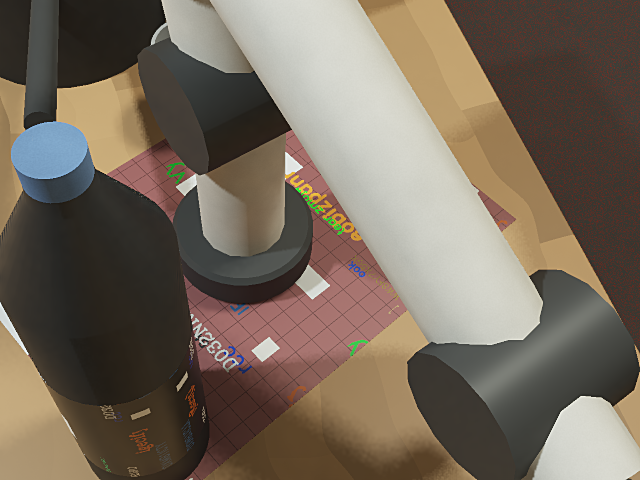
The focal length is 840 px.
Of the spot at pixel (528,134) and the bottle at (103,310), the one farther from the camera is the spot at pixel (528,134).
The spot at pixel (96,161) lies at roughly 72.8cm from the camera.
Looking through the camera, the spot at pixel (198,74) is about 48.0cm away.
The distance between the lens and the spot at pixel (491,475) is 44.1cm.
